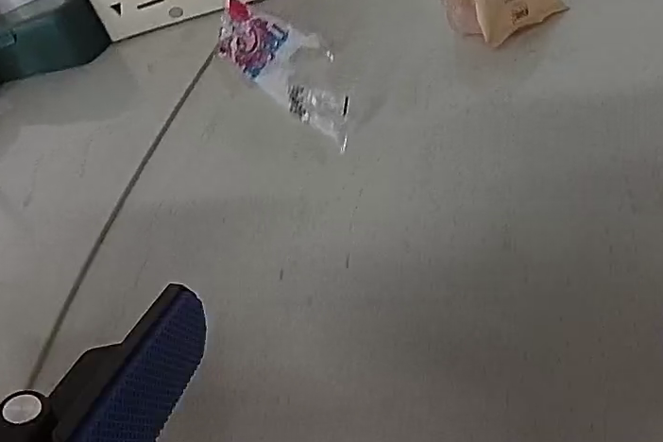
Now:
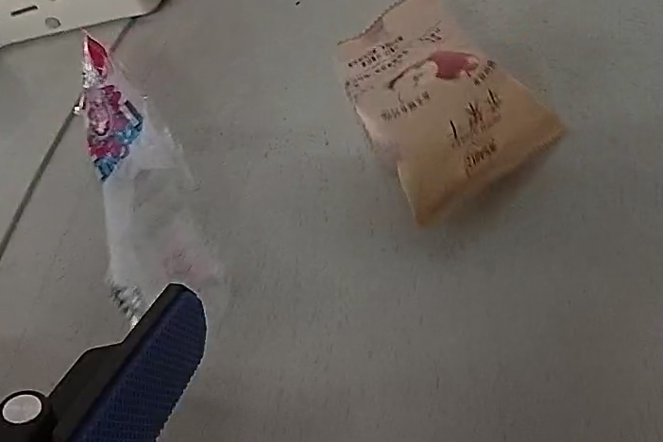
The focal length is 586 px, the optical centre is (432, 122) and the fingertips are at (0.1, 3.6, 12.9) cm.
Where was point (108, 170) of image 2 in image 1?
[257, 72]
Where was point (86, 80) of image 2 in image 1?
[223, 34]
